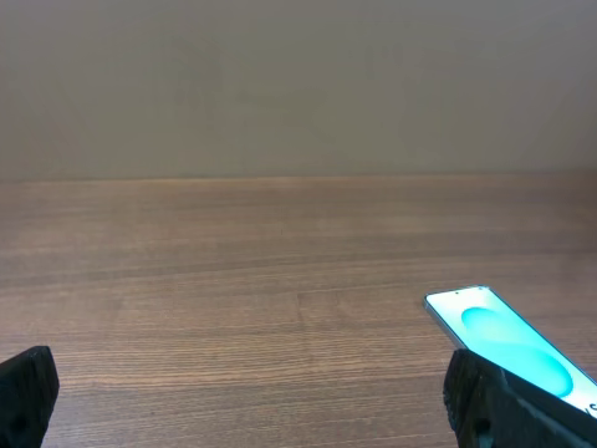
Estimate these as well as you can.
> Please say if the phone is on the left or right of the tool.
Right for the phone.
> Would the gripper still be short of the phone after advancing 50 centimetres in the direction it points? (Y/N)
N
